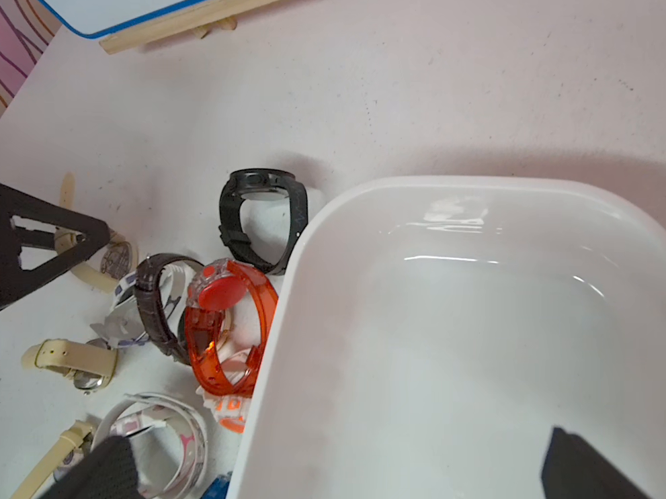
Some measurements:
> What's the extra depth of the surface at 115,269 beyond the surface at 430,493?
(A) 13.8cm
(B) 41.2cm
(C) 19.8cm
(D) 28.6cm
A
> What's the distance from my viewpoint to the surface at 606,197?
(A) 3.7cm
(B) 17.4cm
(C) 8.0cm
B
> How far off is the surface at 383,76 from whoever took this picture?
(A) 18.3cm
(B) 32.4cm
B
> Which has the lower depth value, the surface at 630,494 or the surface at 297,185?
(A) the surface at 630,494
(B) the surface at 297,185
A
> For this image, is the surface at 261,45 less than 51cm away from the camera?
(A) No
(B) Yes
B
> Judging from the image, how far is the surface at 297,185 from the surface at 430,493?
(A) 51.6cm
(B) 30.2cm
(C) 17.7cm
C
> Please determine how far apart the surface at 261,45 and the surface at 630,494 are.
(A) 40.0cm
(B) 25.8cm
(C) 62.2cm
A
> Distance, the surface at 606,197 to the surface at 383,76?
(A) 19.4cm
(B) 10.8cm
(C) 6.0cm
A
